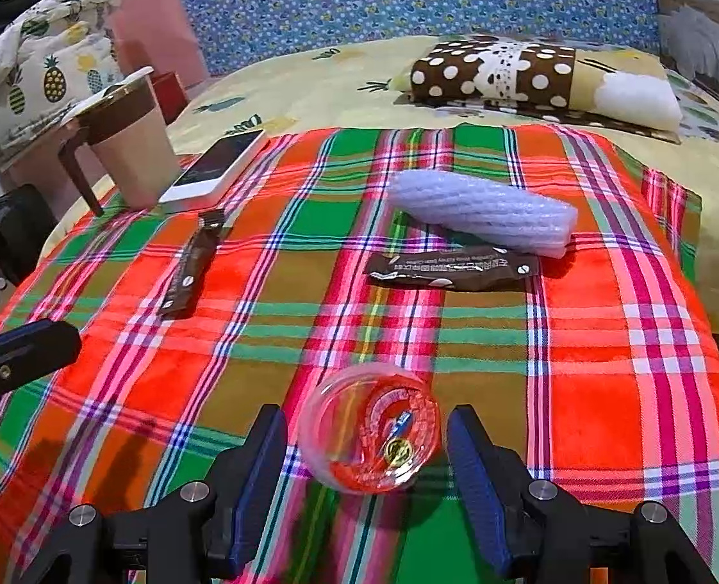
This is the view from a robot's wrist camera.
what depth is pixel (366, 191) at Estimated at 284 millimetres.
what depth is pixel (526, 168) at Estimated at 269 millimetres.
what depth is pixel (261, 0) at Estimated at 1060 millimetres.
what depth is pixel (558, 154) at Estimated at 277 millimetres.
what depth is pixel (50, 356) at Estimated at 119 millimetres.
what depth is pixel (387, 164) at Estimated at 298 millimetres.
